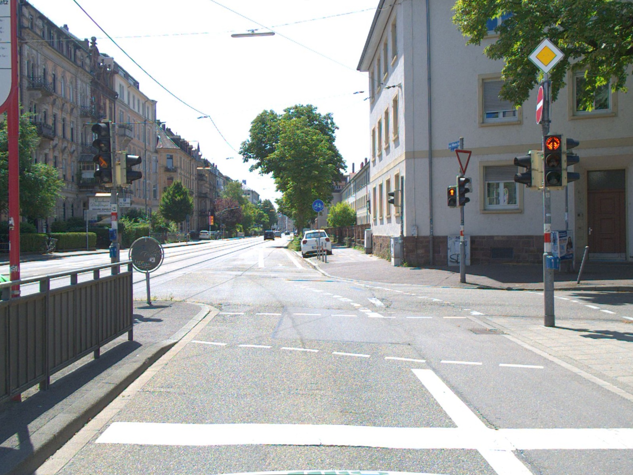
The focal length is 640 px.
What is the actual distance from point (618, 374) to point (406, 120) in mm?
17867

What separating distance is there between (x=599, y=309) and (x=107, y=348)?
9.25 m

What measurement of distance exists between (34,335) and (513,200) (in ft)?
66.6

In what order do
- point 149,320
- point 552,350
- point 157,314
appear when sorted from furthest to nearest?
point 157,314 > point 149,320 > point 552,350

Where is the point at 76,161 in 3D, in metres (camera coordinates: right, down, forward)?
(-23.66, -7.15, 62.46)

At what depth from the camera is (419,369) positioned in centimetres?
738

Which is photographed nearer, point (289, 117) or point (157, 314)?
point (157, 314)

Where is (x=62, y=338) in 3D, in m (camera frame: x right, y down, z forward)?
(-2.36, 0.89, 5.91)

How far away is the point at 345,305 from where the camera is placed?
13291mm

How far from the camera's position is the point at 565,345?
8.89 meters

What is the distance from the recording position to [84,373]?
6.28 meters

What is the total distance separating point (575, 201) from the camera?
22126 millimetres

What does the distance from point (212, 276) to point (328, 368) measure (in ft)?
48.3

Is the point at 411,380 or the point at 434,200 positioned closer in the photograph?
the point at 411,380

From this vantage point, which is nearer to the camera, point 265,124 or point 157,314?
point 157,314

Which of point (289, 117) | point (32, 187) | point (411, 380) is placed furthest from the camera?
point (289, 117)

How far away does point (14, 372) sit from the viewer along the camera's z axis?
4866 millimetres

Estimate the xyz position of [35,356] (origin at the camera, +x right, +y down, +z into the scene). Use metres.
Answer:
(-2.35, 0.95, 5.29)

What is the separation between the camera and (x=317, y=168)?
171 feet

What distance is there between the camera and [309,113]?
212ft

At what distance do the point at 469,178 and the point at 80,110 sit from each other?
5081cm

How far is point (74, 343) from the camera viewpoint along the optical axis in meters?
6.20

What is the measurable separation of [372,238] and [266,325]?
82.0ft
